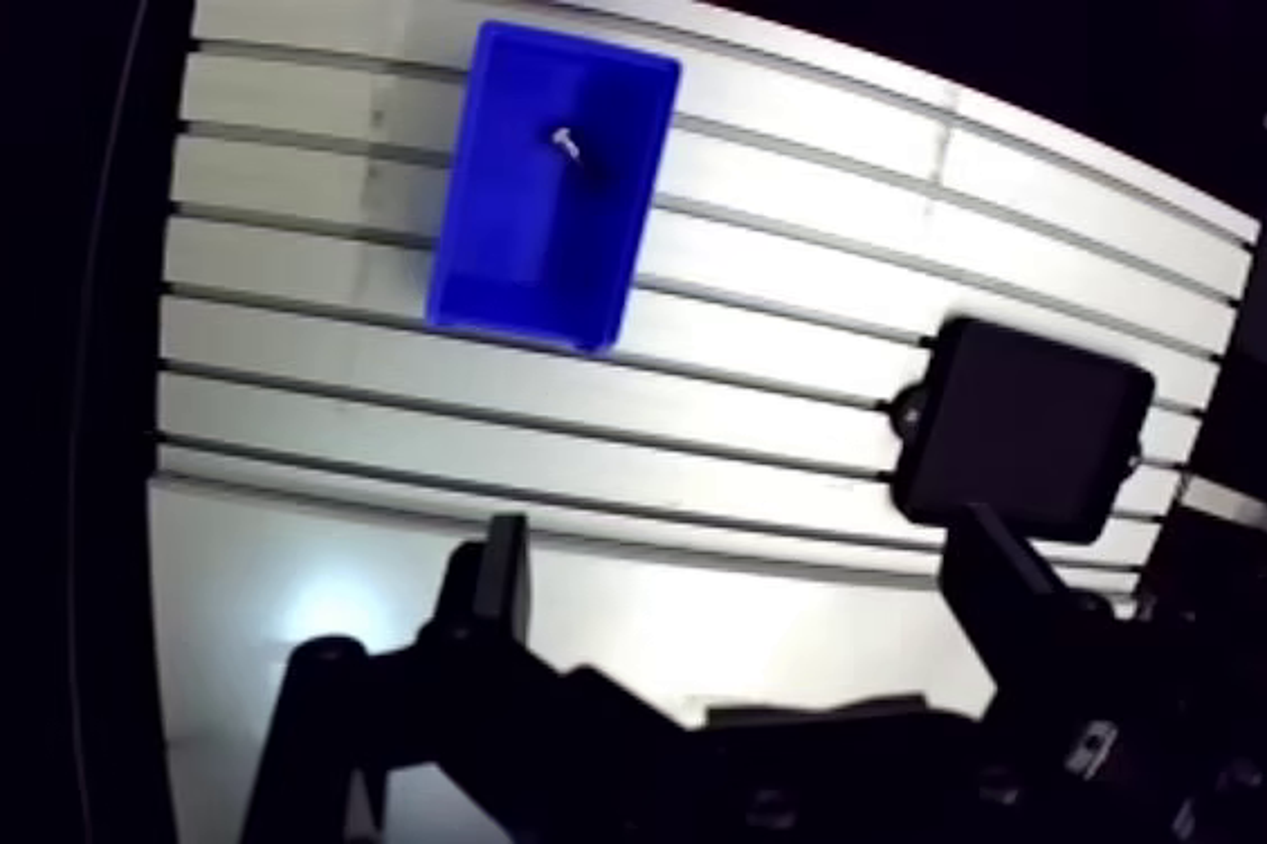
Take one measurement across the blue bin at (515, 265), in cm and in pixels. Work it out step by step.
Real size ≈ 10.4 cm
Edge pixels: (449, 168), (649, 211)
Size in the image = √((649 − 449)² + (211 − 168)²) = 205 px
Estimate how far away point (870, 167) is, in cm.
50.5
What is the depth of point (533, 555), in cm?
55.9
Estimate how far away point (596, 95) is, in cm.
46.8
